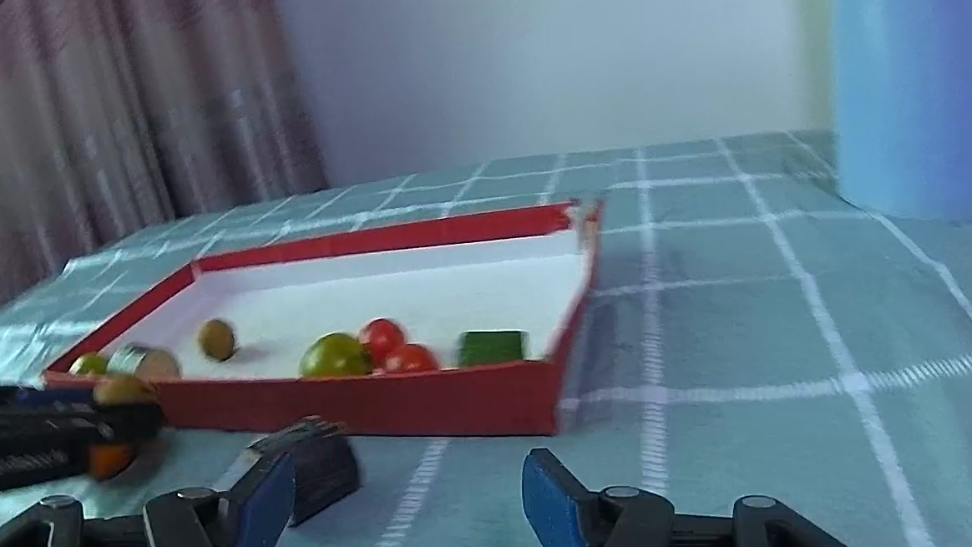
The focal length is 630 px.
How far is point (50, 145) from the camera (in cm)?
98.0
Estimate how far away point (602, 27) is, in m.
1.003
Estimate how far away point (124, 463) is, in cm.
28.5
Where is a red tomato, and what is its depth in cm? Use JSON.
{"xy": [381, 334], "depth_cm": 31.1}
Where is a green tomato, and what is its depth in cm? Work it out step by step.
Position in the image: (334, 357)
Endpoints: (305, 354), (365, 354)
Apparent span = 365 - 305 = 60 px
True span ≈ 2.9 cm
Distance = focal length · true span / apparent span = 630 · 2.9 / 60 = 30.4 cm
